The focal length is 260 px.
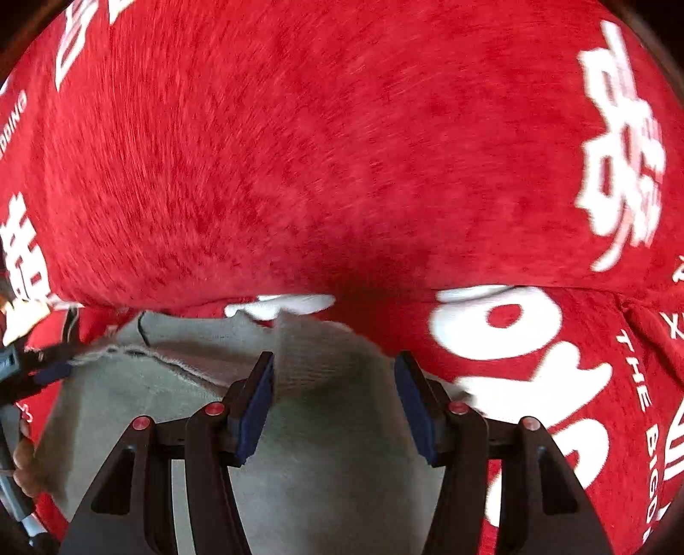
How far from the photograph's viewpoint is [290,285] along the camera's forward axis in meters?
0.189

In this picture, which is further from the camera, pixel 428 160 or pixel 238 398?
pixel 428 160

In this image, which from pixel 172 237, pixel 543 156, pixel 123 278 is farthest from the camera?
pixel 123 278

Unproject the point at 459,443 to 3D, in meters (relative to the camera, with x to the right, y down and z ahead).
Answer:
(0.037, 0.046, 0.063)

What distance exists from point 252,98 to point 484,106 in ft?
0.354

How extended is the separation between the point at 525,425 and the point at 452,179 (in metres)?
0.112

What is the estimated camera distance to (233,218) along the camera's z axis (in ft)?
0.464

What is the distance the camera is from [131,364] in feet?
0.644

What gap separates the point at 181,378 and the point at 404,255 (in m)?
0.194

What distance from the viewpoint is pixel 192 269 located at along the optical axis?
17.8 cm

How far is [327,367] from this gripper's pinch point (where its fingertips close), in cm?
2.4

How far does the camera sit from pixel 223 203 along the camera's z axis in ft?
0.441

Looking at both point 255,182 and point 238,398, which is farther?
point 255,182

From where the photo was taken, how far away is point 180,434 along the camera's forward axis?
0.069m

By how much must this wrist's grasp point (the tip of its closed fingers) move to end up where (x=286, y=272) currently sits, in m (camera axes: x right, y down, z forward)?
(-0.035, -0.049, 0.046)

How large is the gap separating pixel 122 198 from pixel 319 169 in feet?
0.475

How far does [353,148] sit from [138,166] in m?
0.133

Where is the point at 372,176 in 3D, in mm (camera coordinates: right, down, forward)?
(17, -55, 117)

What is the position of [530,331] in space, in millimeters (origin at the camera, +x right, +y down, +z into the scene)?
(159, 33, 173)

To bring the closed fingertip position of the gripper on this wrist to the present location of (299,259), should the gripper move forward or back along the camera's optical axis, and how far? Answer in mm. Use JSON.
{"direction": "forward", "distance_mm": 35}

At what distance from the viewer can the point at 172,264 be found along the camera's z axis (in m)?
0.174

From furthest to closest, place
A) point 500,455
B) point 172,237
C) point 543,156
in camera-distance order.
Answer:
point 172,237, point 543,156, point 500,455

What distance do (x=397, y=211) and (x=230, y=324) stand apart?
0.167 metres

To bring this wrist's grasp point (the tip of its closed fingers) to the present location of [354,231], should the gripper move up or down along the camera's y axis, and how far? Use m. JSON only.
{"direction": "up", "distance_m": 0.069}

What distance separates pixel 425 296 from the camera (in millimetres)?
192

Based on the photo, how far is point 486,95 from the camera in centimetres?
8.1

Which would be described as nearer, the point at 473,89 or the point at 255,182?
the point at 473,89
